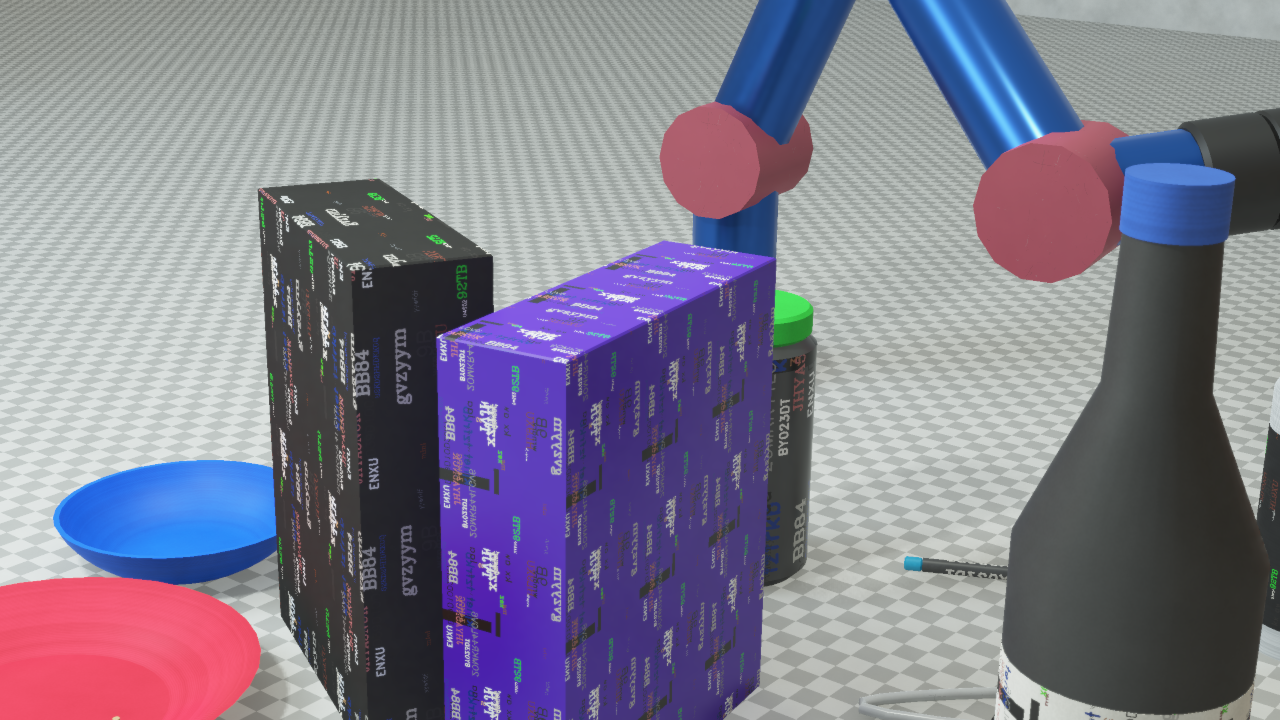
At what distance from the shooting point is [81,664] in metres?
0.835

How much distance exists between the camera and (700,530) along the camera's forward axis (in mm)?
747

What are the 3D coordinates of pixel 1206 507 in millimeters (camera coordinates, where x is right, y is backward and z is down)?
(162, -505, 42)

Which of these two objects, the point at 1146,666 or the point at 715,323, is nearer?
the point at 1146,666

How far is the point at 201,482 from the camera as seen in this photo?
1.006 metres

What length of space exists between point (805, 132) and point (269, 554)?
507 millimetres

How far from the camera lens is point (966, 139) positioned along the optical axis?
2121mm

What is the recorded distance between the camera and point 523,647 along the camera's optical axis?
0.672 m

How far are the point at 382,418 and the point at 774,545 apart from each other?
0.280 m

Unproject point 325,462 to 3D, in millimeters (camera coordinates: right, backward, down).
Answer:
(-137, -769, 45)

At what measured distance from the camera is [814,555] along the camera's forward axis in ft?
3.198

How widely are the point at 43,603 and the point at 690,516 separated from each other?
13.44 inches

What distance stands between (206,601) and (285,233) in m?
0.194

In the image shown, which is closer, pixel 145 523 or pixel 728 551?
pixel 728 551

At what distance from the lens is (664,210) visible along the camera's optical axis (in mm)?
1749

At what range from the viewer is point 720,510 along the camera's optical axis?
761mm
